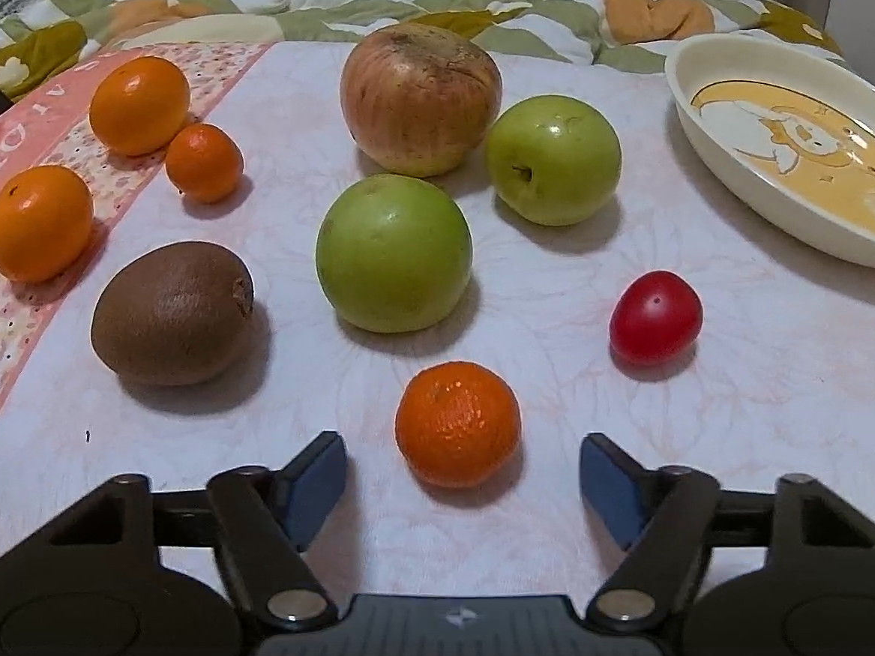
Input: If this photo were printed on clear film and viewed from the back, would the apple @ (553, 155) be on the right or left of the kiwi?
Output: left
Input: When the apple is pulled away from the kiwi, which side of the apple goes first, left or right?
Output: right
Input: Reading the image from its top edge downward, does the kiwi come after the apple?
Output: yes
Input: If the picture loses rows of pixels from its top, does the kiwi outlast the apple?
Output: yes
